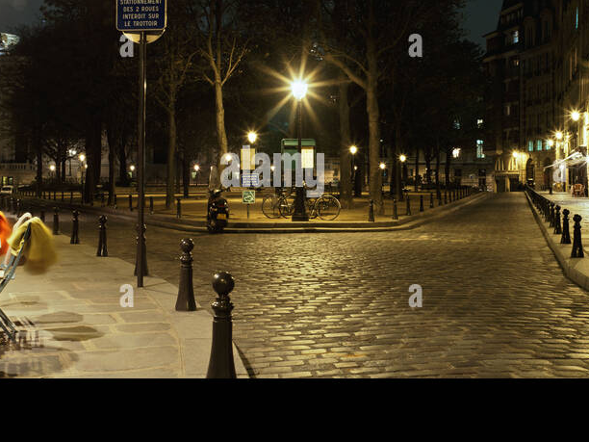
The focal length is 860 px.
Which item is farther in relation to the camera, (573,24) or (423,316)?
(573,24)

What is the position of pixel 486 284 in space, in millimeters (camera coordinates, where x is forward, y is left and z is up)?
(11551, -2562, -848)

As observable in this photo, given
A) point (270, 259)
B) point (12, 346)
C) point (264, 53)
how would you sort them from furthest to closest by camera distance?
point (264, 53), point (270, 259), point (12, 346)

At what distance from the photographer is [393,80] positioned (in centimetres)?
3960

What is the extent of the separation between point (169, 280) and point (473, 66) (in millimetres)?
49159

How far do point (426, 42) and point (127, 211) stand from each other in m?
17.4

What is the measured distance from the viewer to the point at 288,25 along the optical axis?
3306 centimetres

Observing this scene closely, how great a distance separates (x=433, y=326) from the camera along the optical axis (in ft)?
26.7

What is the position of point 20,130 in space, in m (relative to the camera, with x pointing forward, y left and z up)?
(58.22, 18.71, 6.18)

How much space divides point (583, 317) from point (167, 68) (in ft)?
90.5

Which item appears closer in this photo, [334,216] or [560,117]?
[334,216]

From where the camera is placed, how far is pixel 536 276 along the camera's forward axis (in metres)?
12.7

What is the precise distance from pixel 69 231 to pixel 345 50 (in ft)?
54.4

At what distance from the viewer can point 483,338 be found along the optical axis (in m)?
7.56

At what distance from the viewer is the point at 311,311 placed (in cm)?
912

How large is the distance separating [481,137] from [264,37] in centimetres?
4252

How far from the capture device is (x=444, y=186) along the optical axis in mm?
71267

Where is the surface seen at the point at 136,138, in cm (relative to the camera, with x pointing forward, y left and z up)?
(5772, 1069, 559)

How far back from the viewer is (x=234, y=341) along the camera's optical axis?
7486 mm

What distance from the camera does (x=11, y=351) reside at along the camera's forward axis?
6669mm

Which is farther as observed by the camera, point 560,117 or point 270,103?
point 560,117

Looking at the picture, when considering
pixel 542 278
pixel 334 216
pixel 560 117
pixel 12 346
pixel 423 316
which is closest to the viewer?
pixel 12 346

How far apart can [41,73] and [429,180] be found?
112 feet
